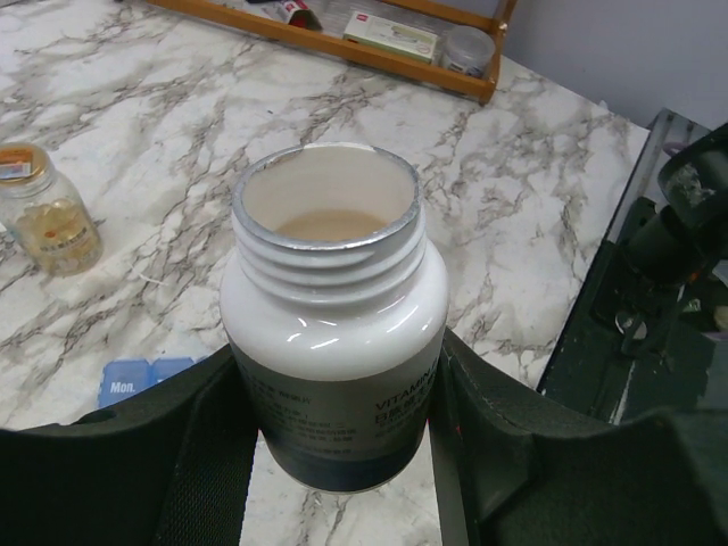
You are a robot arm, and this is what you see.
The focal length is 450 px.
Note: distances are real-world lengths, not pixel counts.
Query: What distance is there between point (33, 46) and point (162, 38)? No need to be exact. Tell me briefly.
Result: Roughly 131 millimeters.
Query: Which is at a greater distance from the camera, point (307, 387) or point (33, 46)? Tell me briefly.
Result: I think point (33, 46).
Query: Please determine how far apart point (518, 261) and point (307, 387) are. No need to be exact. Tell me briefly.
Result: 384 millimeters or so.
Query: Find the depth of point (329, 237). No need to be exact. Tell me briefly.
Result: About 96 millimeters.
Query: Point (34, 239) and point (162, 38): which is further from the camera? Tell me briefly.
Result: That's point (162, 38).
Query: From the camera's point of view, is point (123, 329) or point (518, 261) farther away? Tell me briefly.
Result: That's point (518, 261).
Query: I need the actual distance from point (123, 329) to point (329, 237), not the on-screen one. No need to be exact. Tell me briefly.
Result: About 294 millimeters, straight-line.
